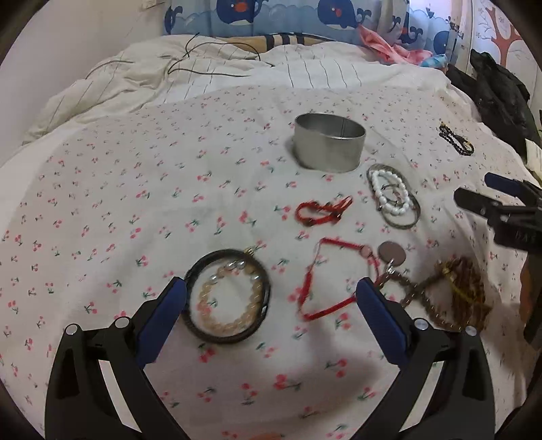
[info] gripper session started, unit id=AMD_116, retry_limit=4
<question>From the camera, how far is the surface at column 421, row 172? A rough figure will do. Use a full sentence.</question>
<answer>The surface at column 421, row 172 sits 9 in from the camera.</answer>
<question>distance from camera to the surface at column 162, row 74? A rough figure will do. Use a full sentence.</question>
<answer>The camera depth at the surface at column 162, row 74 is 19 in.</answer>
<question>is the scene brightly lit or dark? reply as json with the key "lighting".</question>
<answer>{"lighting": "bright"}</answer>
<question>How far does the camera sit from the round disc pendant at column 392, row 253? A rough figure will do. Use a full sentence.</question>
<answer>Along the camera's viewing axis, the round disc pendant at column 392, row 253 is 7 in out.</answer>
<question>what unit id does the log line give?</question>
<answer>the log line gives the unit id as AMD_116.</answer>
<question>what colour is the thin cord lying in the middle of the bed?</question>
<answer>red</answer>
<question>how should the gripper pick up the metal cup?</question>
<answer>grip it gently around its sides and keep it upright as you lift.</answer>
